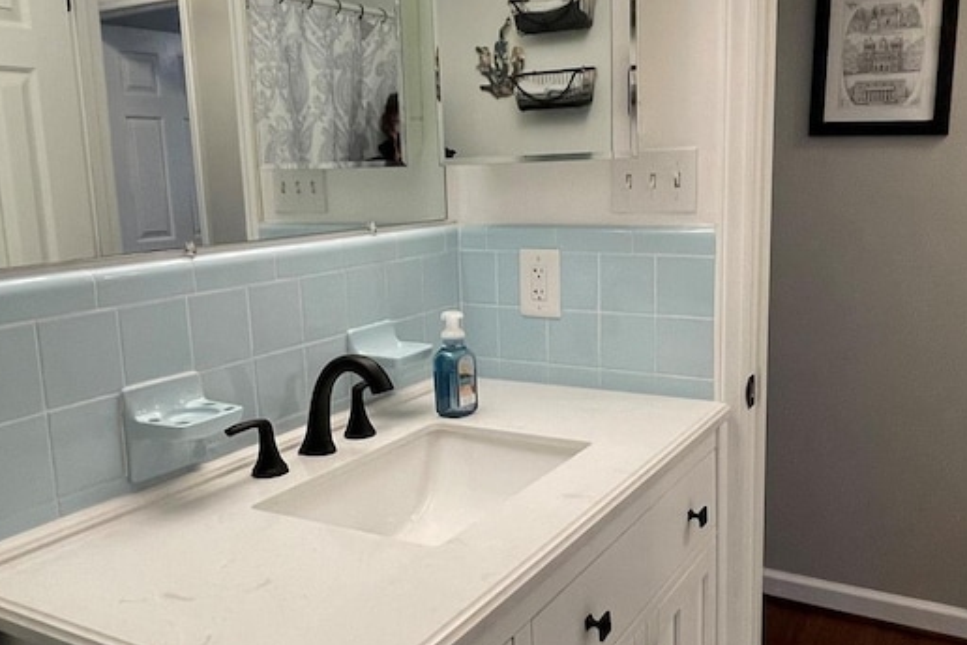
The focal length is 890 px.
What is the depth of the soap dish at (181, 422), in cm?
112.9
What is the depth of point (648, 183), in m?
1.557
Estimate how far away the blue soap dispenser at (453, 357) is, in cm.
149.5
